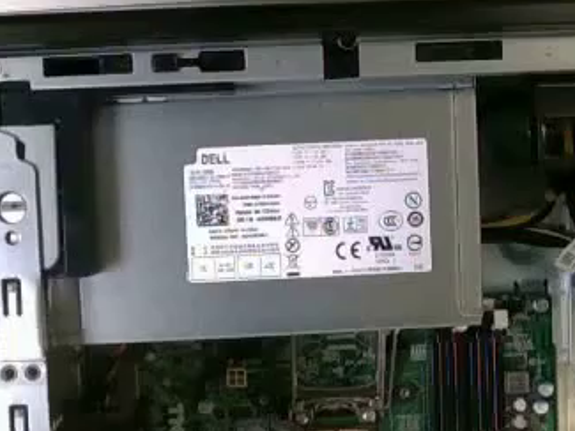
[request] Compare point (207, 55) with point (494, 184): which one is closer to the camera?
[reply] Point (207, 55)
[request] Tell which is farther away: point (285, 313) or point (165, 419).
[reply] Point (165, 419)
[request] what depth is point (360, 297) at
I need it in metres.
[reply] 0.226 m
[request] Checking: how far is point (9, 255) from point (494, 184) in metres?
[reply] 0.270 m
